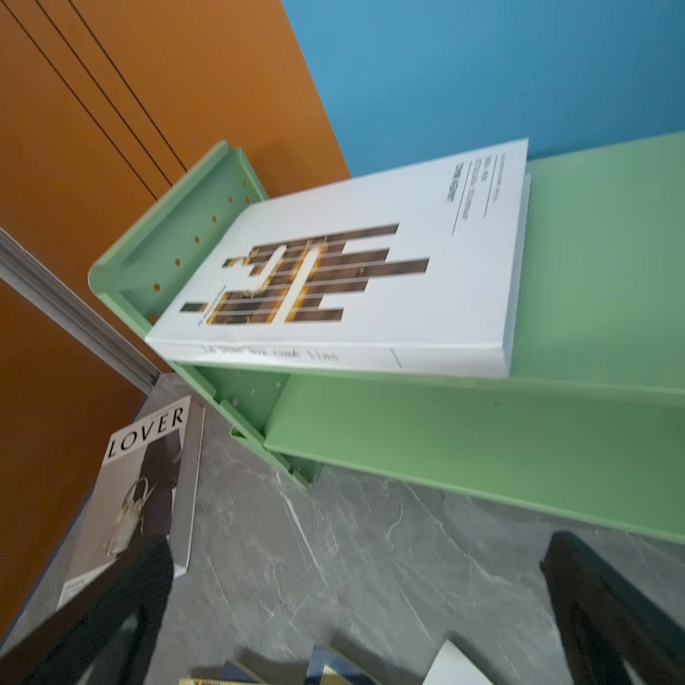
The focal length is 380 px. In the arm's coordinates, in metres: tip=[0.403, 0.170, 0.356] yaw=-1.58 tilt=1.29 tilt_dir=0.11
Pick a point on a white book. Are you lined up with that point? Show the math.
White book: pixel (355, 267)
Spot straight below the gripper: (427, 617)
Offset right in the picture ≈ -0.016 m
Offset up in the picture ≈ 0.179 m
Picture right, in the arm's axes = (cos(yaw), sin(yaw)) = (cos(-1.58), sin(-1.58)) = (-0.009, -1.000)
Picture up, in the arm's axes = (-sin(yaw), cos(yaw)) = (1.000, -0.009)
Move = offset right × picture right + offset up × picture up = -0.016 × (-0.009, -1.000) + 0.179 × (1.000, -0.009) = (0.179, 0.014) m
Target = tip + move = (0.403, 0.170) + (0.179, 0.014) = (0.582, 0.184) m
Distance to move = √(0.179² + 0.014²) = 0.180 m
Lined up (within 0.02 m)? 0.180 ≥ 0.02, so no
